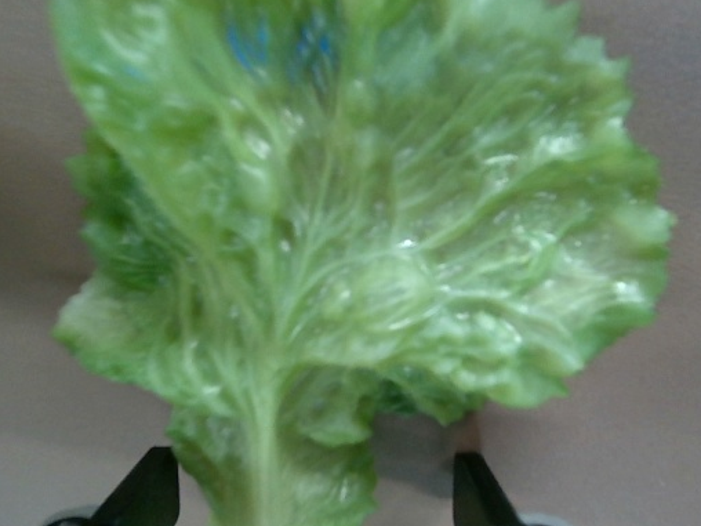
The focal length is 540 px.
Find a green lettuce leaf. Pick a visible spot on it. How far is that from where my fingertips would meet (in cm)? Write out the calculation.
Where the fingertips would meet: at (320, 467), depth ≈ 16.4 cm
Green lettuce leaf: at (352, 242), depth ≈ 9.7 cm
Forward = object depth - fingertip depth = 9.7 - 16.4 = -6.7 cm
Right of the fingertips ≈ 1.0 cm
Down from the fingertips ≈ -6.5 cm
Straight-line distance = √(forward² + right² + down²) = √((-6.7)² + 1.0² + (-6.5)²) = 9.4 cm
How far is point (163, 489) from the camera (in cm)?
14.2
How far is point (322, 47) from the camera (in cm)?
8.9
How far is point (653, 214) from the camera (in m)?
0.095
